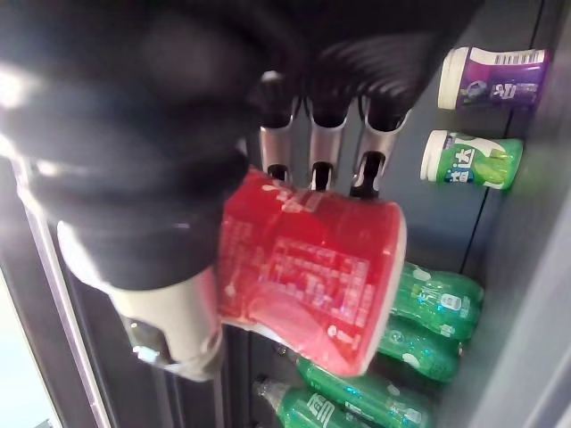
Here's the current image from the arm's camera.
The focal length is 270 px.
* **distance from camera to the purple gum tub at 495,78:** 26.8 cm
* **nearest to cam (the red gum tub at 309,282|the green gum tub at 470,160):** The red gum tub
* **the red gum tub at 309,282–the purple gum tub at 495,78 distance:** 31.8 cm
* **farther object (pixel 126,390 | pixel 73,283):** Pixel 126,390
